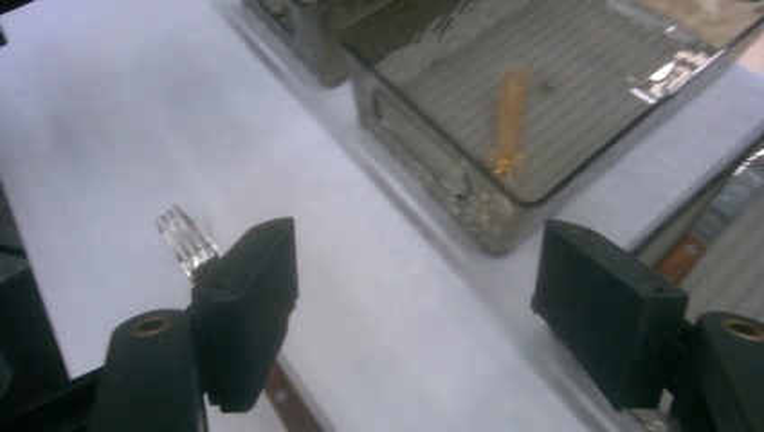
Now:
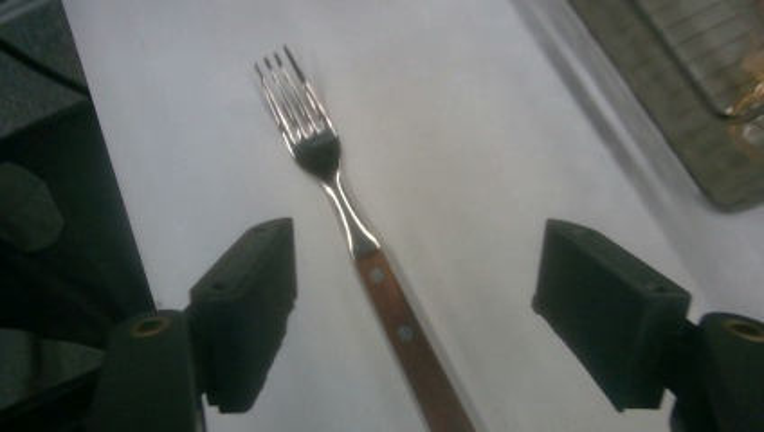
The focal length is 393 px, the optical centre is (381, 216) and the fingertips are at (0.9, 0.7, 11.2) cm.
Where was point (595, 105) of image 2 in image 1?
[402, 200]
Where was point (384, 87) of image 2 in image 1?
[254, 216]
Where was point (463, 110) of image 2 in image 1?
[313, 221]
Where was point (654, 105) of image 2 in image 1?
[436, 194]
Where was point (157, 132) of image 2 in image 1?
[84, 282]
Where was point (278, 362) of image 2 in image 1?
out of view
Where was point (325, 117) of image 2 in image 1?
[212, 246]
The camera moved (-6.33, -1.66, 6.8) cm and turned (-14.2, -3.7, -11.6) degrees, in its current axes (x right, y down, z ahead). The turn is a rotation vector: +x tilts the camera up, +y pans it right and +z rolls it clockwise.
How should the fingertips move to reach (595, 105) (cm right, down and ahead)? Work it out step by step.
Match in image 1: (402, 200)
Lens distortion: small
Without the rotation = (402, 200) rotated by (14.2, 3.7, 11.6) degrees = (442, 107)
Shift in x = 442 - 595 = -153 px
Pixels from centre = 442 - 381 = 61 px
Depth = (focal length * move right - pixels from centre * move ahead) / shift = (393 * (-6.33) - 61 * 6.8) / (-153) = (-2487.69 - 414.8) / (-153) = -2902.49 / (-153) = 19.0 cm
Right of the camera = (x - centre x) * depth / focal length = (595 - 381) * 19.0 / 393 = 10.3 cm
Down from the camera = (y - centre y) * depth / focal length = (105 - 216) * 19.0 / 393 = -5.4 cm
Offset = (right, down, depth) - fingertips = (10.3, -5.4, 19.0) - (0.9, 0.7, 11.2) = (9.4, -6.1, 7.8) cm
Between the fingers? no
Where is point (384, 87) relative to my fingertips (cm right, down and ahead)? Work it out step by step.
Match in image 1: (254, 216)
Lens distortion: small
Without the rotation = (254, 216) rotated by (14.2, 3.7, 11.6) degrees = (290, 94)
Shift in x = 290 - 384 = -94 px
Pixels from centre = 290 - 381 = -91 px
Depth = (focal length * move right - pixels from centre * move ahead) / shift = (393 * (-6.33) - (-91) * 6.8) / (-94) = (-2487.69 - (-618.8)) / (-94) = -1868.89 / (-94) = 19.9 cm
Right of the camera = (x - centre x) * depth / focal length = (384 - 381) * 19.9 / 393 = 0.2 cm
Down from the camera = (y - centre y) * depth / focal length = (87 - 216) * 19.9 / 393 = -6.5 cm
Offset = (right, down, depth) - fingertips = (0.2, -6.5, 19.9) - (0.9, 0.7, 11.2) = (-0.7, -7.2, 8.7) cm
Between the fingers? no
